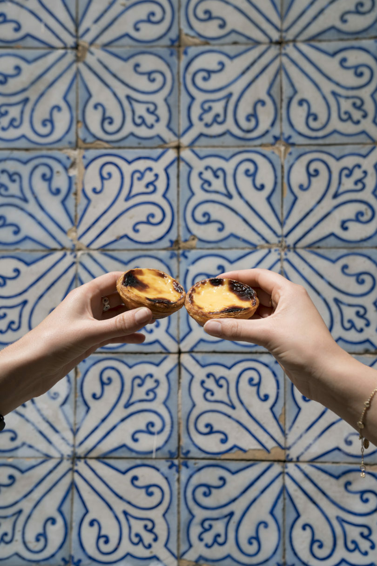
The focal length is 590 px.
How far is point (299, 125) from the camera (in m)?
0.776
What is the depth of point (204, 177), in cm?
77.6
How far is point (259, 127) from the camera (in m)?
0.777
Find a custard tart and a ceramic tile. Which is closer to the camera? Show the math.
Custard tart: at (220, 300), depth ≈ 60.8 cm
Ceramic tile: at (232, 405), depth ≈ 75.6 cm
Compare the depths: 60.8 < 75.6
Closer to the camera: custard tart
